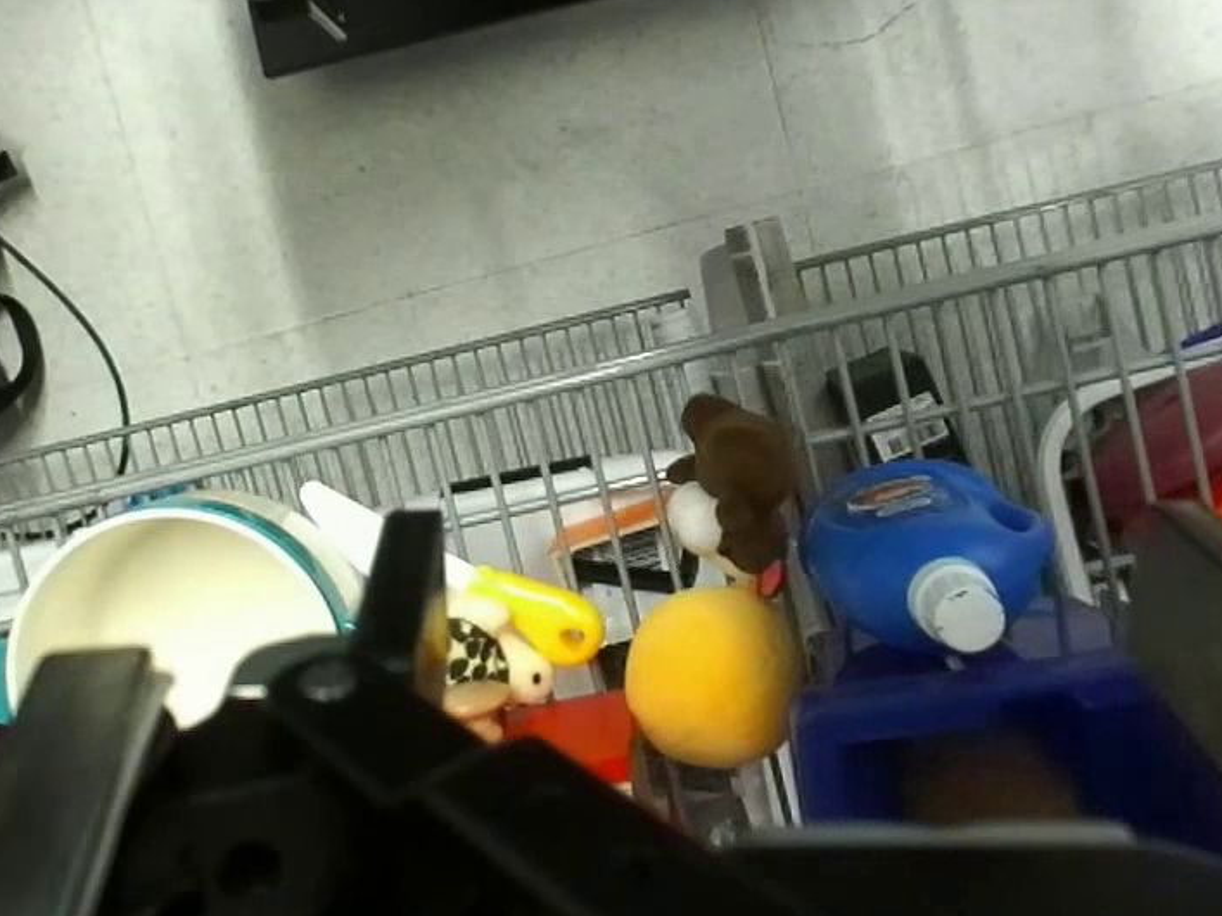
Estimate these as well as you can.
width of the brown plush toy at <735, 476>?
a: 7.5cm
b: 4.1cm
b
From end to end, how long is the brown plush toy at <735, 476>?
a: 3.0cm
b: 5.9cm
b
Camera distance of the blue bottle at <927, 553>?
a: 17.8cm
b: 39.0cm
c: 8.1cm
b
